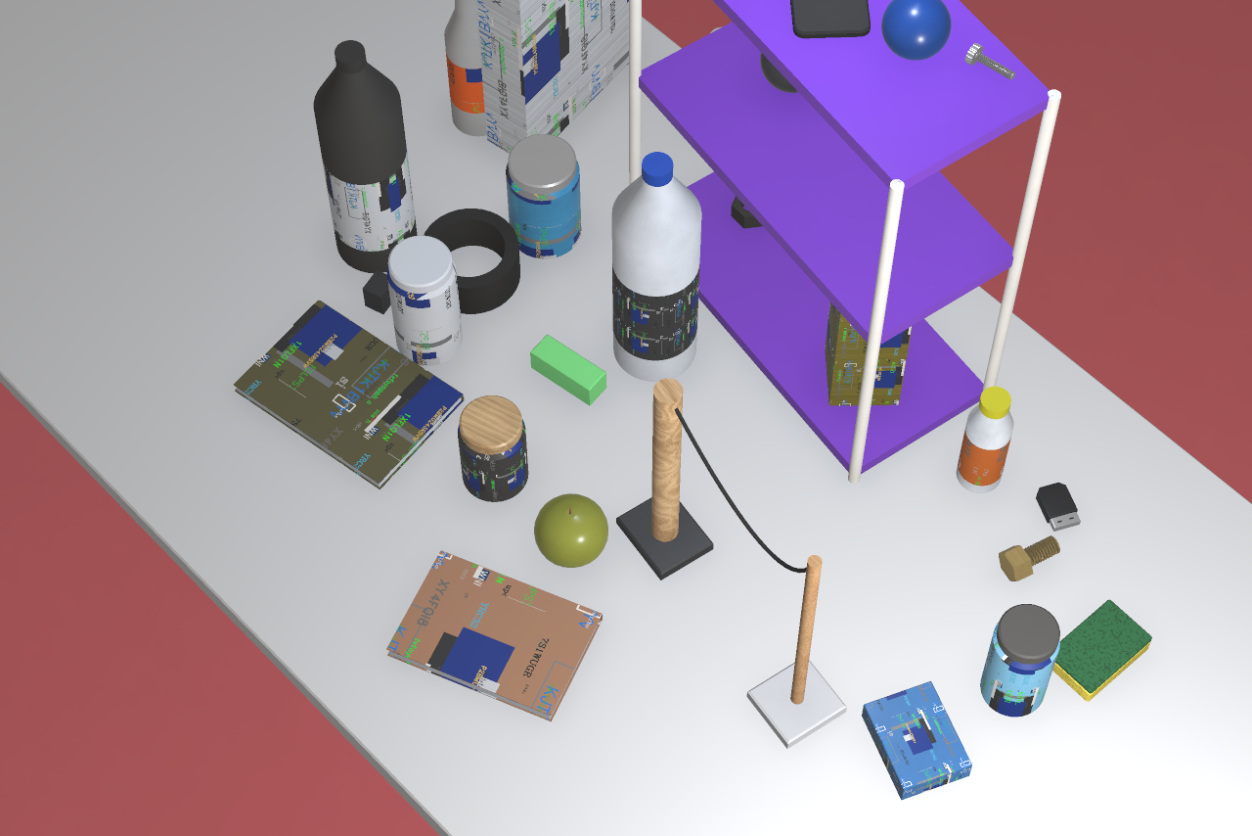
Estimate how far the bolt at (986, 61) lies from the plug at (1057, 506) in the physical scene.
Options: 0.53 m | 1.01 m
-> 0.53 m
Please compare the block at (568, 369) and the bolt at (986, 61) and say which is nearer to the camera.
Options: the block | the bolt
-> the bolt
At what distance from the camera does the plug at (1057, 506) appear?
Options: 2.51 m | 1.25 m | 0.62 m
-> 2.51 m
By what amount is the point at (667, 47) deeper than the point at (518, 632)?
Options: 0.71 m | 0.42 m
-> 0.42 m
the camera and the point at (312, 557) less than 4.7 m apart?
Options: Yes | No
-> Yes
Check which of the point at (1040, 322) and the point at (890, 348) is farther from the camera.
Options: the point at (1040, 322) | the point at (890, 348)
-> the point at (1040, 322)
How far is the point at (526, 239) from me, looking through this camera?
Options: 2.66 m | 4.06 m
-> 2.66 m
